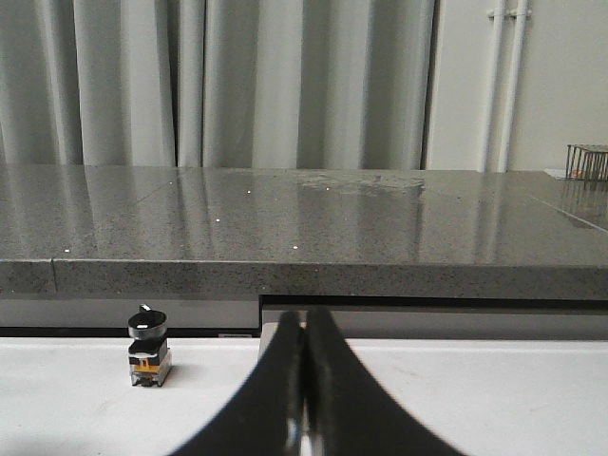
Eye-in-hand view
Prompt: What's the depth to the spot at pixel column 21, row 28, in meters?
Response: About 1.039m.

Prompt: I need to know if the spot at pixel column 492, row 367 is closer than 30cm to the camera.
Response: no

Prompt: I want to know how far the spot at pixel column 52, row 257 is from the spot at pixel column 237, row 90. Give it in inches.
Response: About 26.5in apart.

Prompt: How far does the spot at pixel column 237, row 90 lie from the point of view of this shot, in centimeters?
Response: 108.6cm or so.

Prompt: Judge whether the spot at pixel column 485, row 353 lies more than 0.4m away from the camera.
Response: yes

